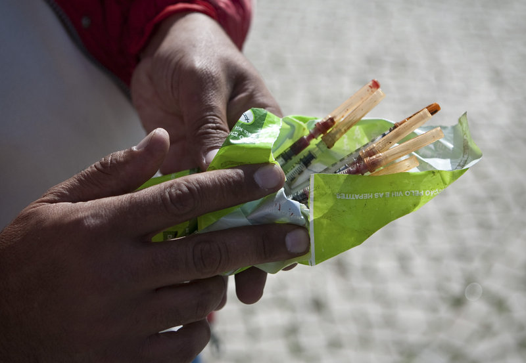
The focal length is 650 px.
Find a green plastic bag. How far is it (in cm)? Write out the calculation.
Pixel: (337, 192)
Opposite edges: (150, 182), (479, 158)
Span in pixels = √((479 − 150)² + (182 − 158)²) = 330 px
Physical span ≈ 18.0 cm
Depth = focal length × physical span ÷ span in pixels = 650 × 18.0 ÷ 330 = 35.5 cm
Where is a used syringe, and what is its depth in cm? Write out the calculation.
Pixel: (380, 159)
Opposite edges: (290, 198), (442, 132)
Span in pixels = √((442 − 290)² + (198 − 132)²) = 166 px
Physical span ≈ 9.2 cm
Depth = focal length × physical span ÷ span in pixels = 650 × 9.2 ÷ 166 = 36.0 cm
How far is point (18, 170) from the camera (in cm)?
39.7
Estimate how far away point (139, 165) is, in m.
0.340
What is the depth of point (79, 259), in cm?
31.6
